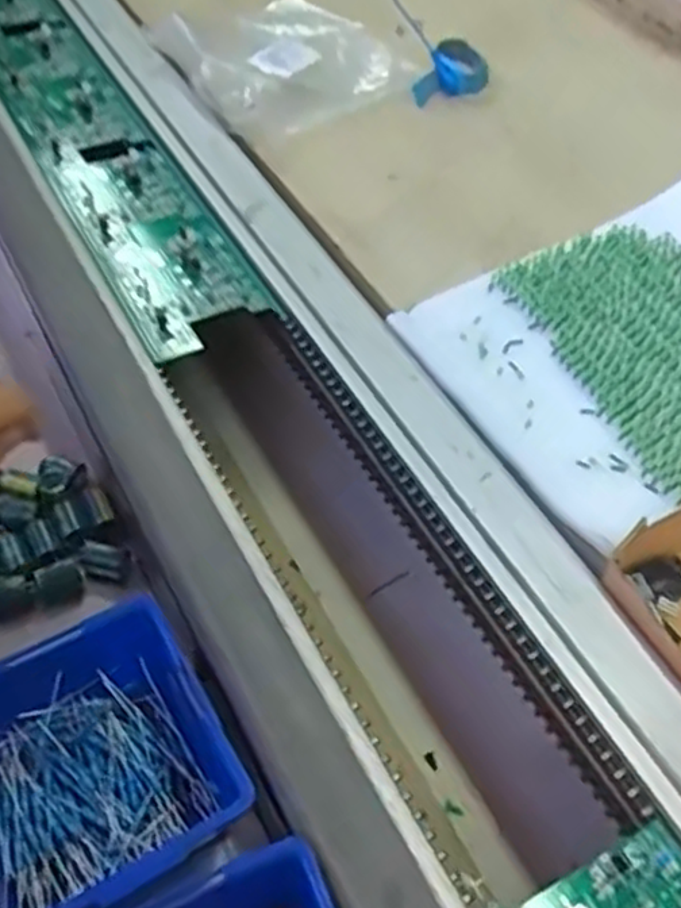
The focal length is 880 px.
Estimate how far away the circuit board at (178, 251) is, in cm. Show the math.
Opposite edges: (64, 144), (187, 355)
True size ~ 17.5 cm
Size in the image = sqrt((187 - 64)**2 + (355 - 144)**2) = 244 px
Depth = focal length * true size / size in the image = 880 * 17.5 / 244 = 63.1 cm
